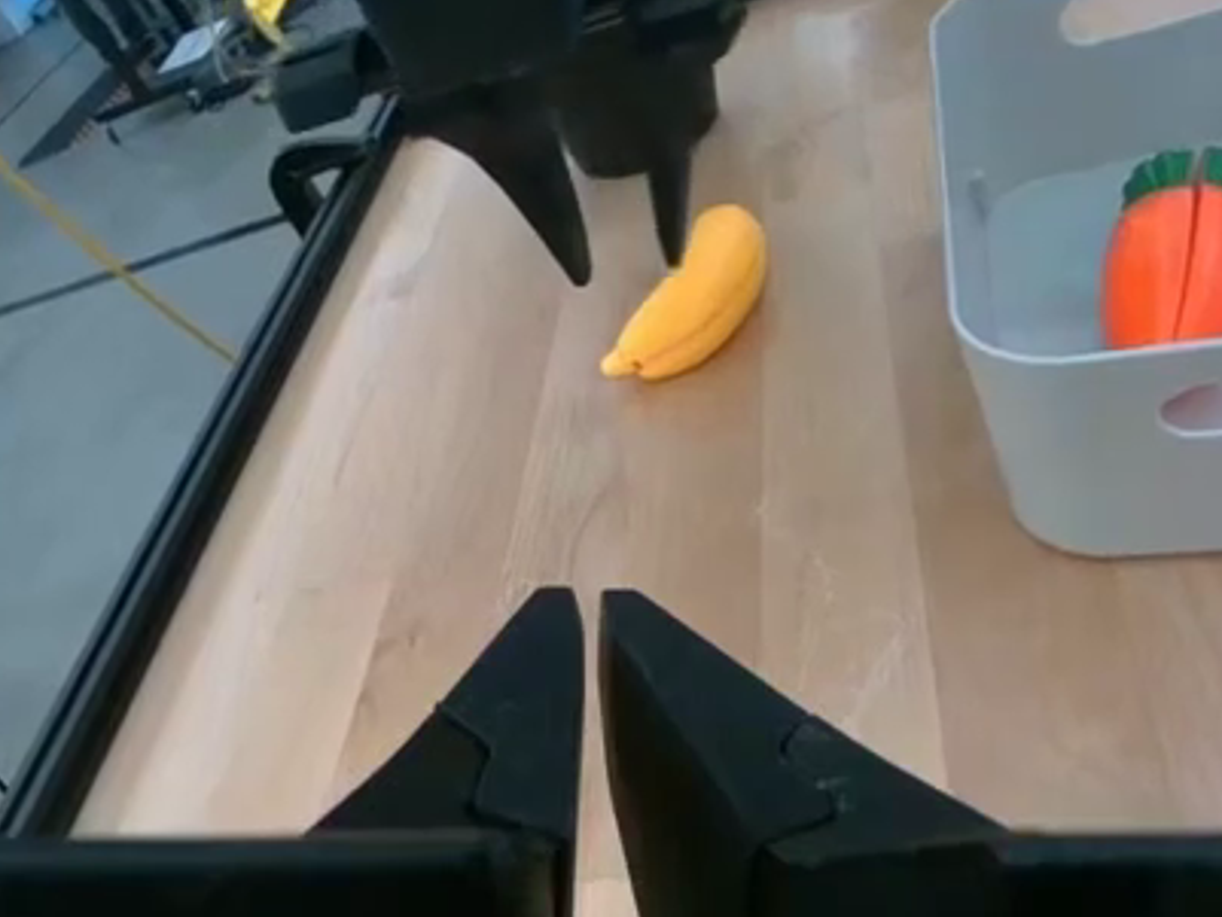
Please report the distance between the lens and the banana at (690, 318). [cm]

37.7 cm

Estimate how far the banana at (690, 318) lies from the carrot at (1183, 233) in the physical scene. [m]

0.158 m

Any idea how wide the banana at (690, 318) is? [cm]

3.3 cm

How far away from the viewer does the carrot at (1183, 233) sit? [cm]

27.6 cm

